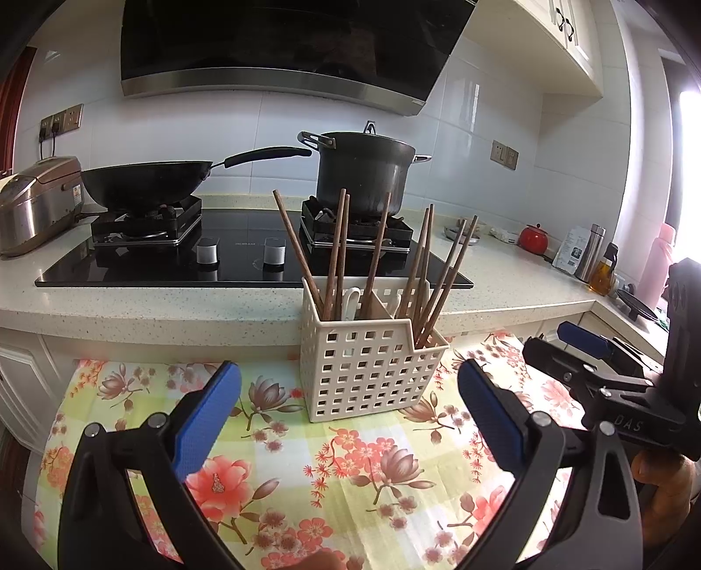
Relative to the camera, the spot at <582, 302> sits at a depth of 53.5cm.
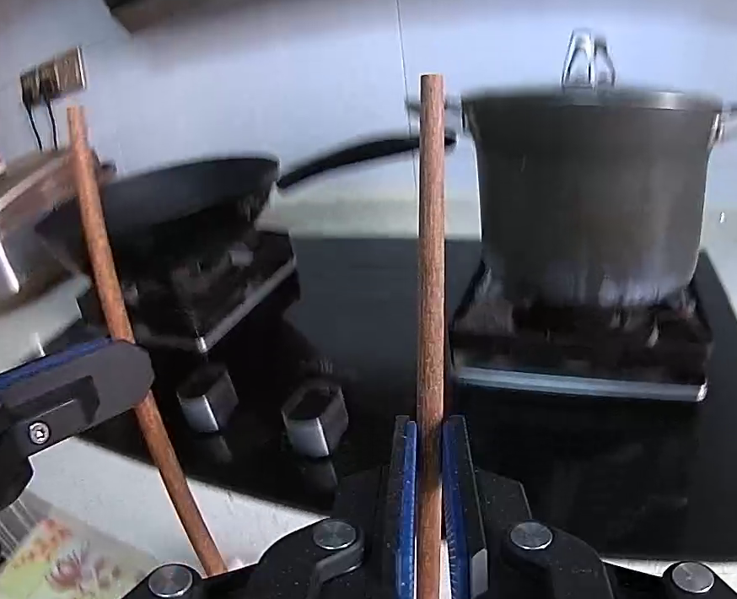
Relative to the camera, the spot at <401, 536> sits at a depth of 8.0cm.
